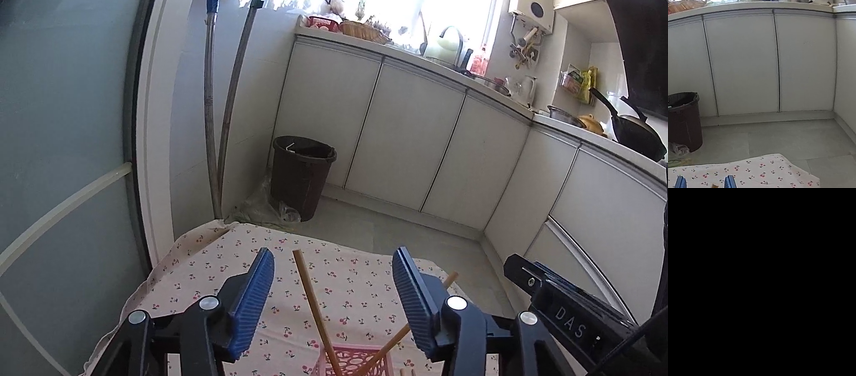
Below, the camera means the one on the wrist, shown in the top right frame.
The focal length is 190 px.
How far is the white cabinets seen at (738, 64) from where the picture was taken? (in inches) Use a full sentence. The white cabinets seen at (738, 64) are at a depth of 42.7 inches.
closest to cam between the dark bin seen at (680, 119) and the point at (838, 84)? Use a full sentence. Of the dark bin seen at (680, 119) and the point at (838, 84), nearest the camera position is the dark bin seen at (680, 119).
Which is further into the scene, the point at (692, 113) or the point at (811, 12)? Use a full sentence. Between the point at (692, 113) and the point at (811, 12), the greater distance from the camera belongs to the point at (811, 12).
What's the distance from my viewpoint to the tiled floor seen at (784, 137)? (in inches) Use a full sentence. Seen from the camera, the tiled floor seen at (784, 137) lies at a depth of 43.5 inches.
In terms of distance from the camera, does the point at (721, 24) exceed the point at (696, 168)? Yes
